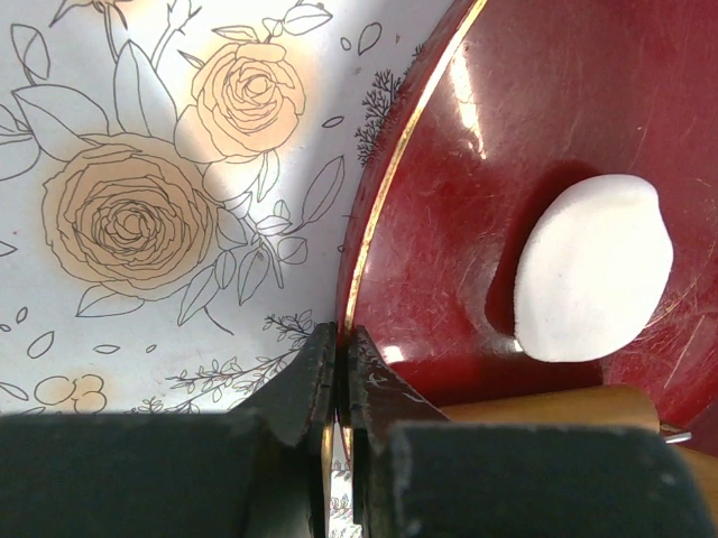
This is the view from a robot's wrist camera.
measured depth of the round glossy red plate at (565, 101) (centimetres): 14.7
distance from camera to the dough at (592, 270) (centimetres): 17.3
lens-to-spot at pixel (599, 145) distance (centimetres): 16.1
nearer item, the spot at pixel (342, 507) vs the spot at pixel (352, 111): spot at pixel (352, 111)
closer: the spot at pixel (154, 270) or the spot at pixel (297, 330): spot at pixel (154, 270)
